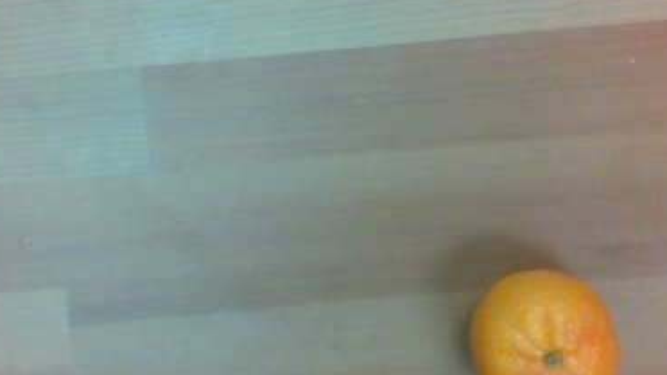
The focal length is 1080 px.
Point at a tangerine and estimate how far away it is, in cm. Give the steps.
Position in the image: (544, 345)
Edges: (470, 345), (619, 345)
Span in the image = 619 − 470 = 149 px
True span ≈ 5.0 cm
Depth = focal length × true span ÷ span in the image = 1080 × 5.0 ÷ 149 = 36.2 cm
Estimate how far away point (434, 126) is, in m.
0.426
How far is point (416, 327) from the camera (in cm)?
42.3
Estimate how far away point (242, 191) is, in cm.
42.6
